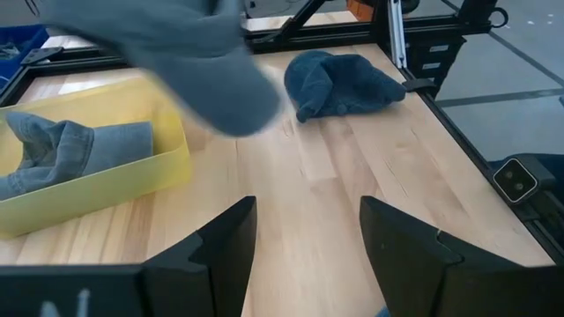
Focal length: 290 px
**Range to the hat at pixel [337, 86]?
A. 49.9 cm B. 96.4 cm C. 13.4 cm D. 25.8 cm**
A

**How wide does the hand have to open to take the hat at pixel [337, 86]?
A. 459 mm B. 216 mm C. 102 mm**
C

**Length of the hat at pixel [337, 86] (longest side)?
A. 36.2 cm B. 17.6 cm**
B

